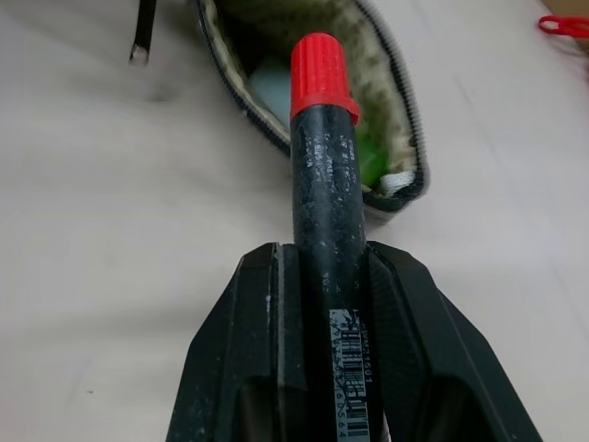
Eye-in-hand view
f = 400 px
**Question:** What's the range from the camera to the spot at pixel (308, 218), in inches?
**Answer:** 3.6 inches.

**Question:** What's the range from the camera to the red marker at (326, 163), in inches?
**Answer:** 3.8 inches.

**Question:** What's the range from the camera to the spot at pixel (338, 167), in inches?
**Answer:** 3.8 inches.

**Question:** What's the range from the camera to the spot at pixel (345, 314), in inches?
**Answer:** 3.1 inches.

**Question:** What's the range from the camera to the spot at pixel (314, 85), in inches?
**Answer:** 4.2 inches.

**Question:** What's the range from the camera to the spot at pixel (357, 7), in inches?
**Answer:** 8.2 inches.

